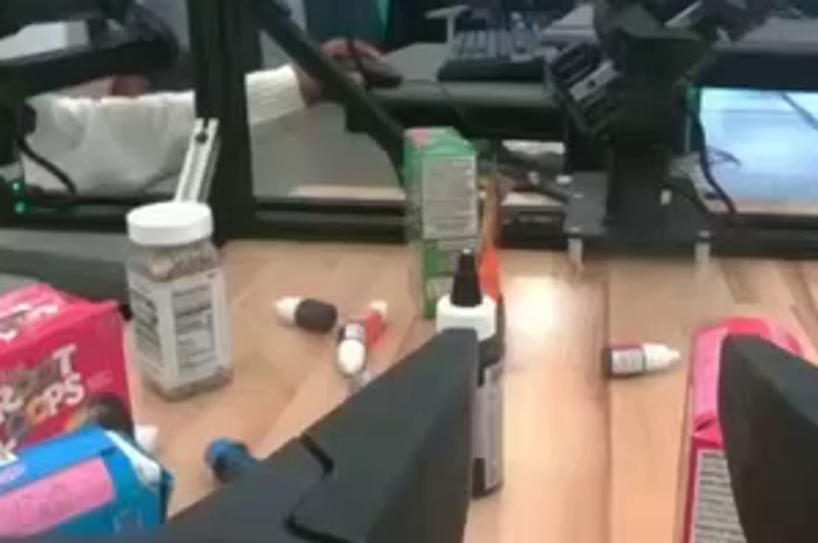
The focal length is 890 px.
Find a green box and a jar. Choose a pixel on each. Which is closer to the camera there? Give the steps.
Green box: pixel (440, 163), depth ≈ 60.6 cm
Jar: pixel (177, 264), depth ≈ 49.4 cm
Compare the depths: 49.4 < 60.6
Answer: jar
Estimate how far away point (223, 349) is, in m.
0.528
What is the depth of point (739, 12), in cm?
56.5
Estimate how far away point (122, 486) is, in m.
0.241
